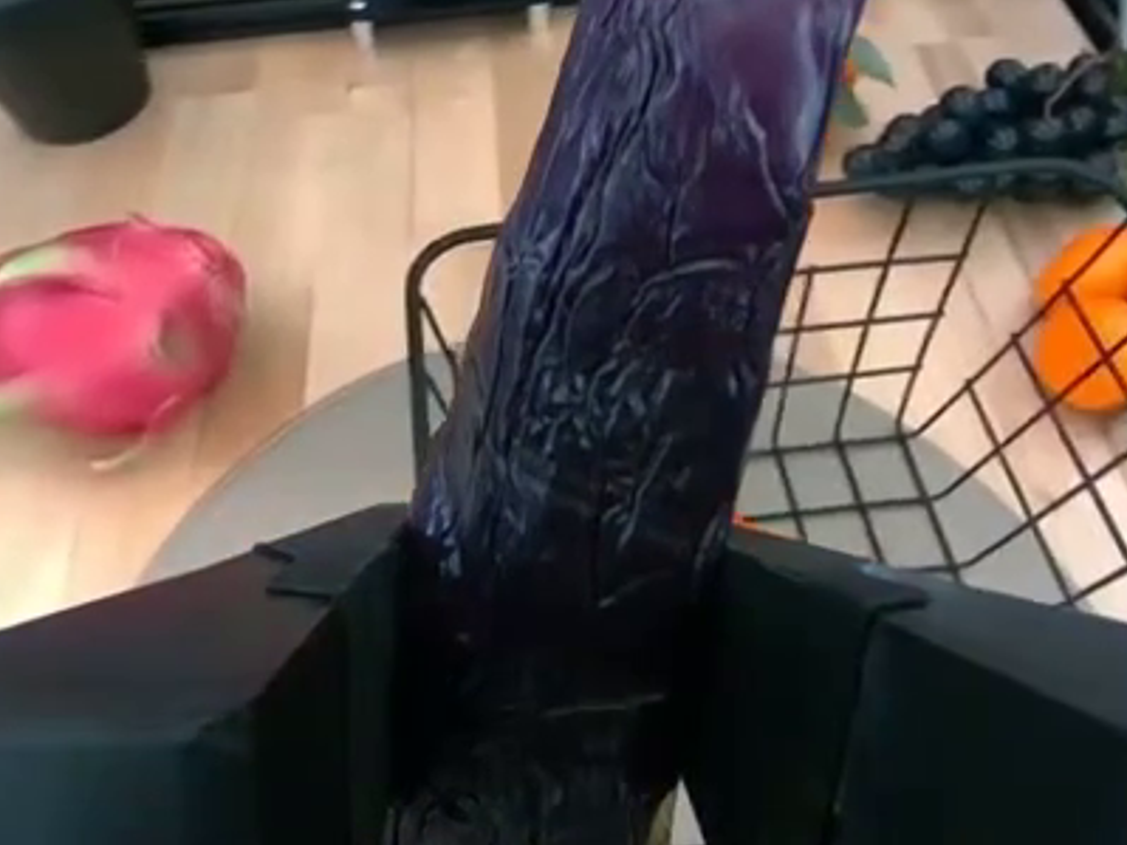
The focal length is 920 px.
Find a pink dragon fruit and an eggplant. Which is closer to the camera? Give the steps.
Pink dragon fruit: at (86, 334), depth ≈ 37.7 cm
Eggplant: at (580, 473), depth ≈ 8.4 cm
Comparison: 8.4 < 37.7
Closer: eggplant
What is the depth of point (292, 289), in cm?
49.2
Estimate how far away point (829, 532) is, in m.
0.37
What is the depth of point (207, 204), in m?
0.54
